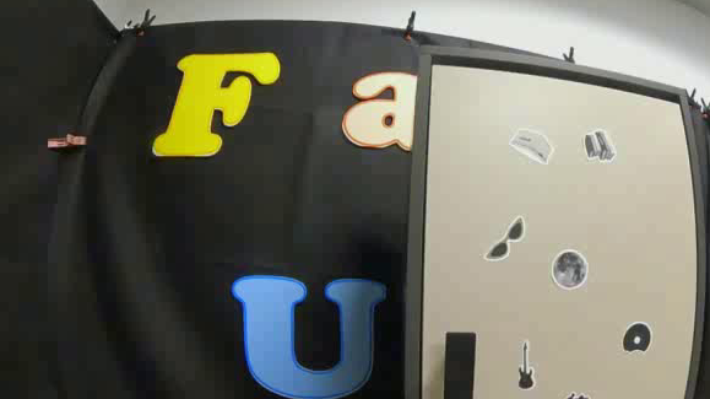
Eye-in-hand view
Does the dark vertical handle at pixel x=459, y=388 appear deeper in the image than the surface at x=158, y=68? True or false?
false

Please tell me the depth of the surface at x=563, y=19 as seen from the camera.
Approximately 106.5 cm.

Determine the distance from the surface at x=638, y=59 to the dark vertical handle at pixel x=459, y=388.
It comes to 137.9 cm.

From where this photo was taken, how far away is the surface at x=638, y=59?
Its depth is about 104.0 cm.

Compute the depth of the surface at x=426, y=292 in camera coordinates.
I'd estimate 37.8 cm.

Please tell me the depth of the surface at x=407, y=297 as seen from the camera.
It's roughly 37.7 cm from the lens.

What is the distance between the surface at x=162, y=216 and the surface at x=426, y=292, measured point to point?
My estimate is 65.0 cm.

